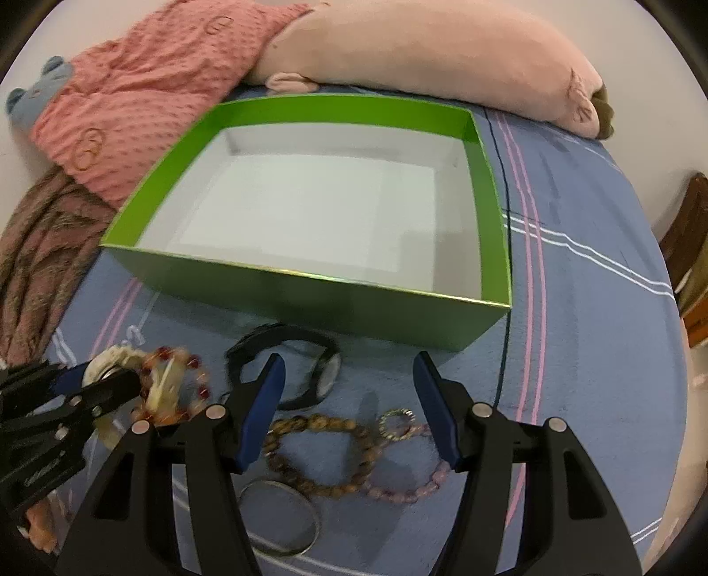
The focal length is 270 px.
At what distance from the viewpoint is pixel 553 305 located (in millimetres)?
183

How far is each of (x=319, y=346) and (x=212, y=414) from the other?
4.30 inches

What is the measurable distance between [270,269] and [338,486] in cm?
13.1

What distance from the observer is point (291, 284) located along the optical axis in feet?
0.43

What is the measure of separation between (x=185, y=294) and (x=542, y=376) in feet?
0.93

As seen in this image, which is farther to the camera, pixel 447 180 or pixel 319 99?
pixel 447 180

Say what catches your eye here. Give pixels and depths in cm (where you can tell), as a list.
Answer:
- pink bead bracelet (406, 487)
- plush pillow (434, 58)
- silver bangle (283, 518)
- small ring (395, 423)
- brown bead bracelet (327, 456)
- black watch (288, 350): 17.9 cm

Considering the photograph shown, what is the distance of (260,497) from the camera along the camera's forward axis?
0.13 meters

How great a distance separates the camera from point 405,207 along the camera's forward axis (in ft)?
0.77

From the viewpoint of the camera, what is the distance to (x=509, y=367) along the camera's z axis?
16.4 cm

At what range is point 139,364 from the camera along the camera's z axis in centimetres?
12.0

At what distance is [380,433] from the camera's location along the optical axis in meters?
0.15

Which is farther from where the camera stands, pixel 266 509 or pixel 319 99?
pixel 319 99

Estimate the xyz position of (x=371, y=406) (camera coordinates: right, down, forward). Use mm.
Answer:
(14, 74, 160)

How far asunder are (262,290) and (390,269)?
10.0 cm

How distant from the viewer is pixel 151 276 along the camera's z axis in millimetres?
174

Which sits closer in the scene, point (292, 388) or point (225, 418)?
point (225, 418)

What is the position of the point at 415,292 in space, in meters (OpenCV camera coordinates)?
(0.028, 0.001, 0.115)
